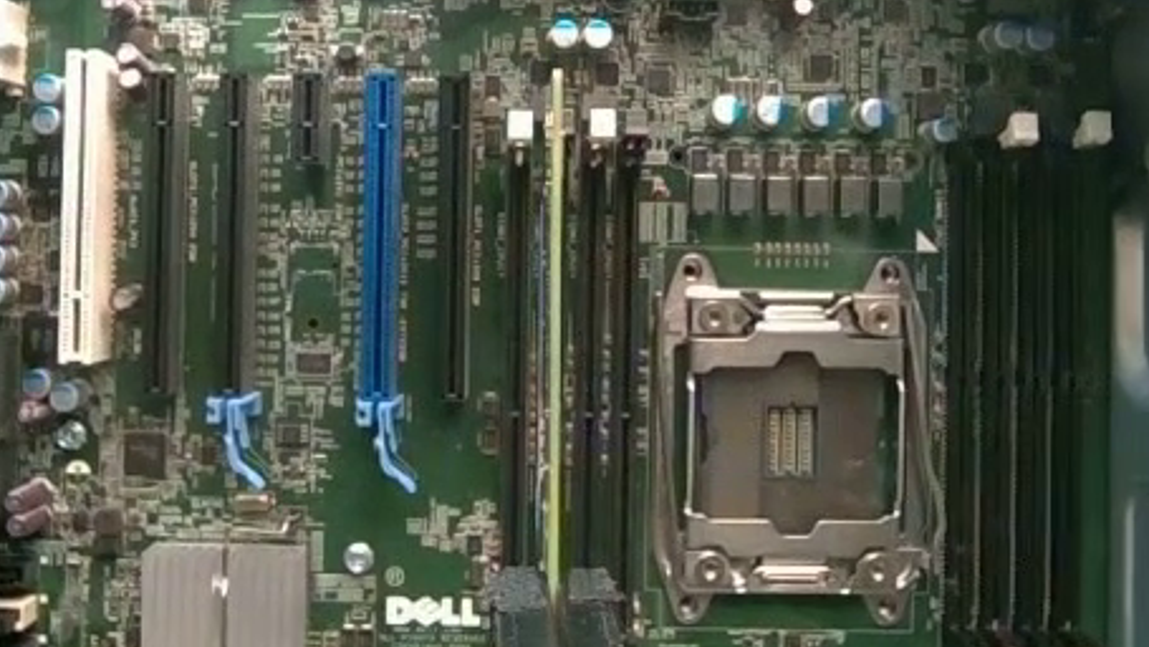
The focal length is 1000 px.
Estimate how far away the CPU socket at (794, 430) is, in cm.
27.6
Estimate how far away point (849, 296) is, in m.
0.28
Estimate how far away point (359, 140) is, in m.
0.28
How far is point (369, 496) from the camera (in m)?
0.28
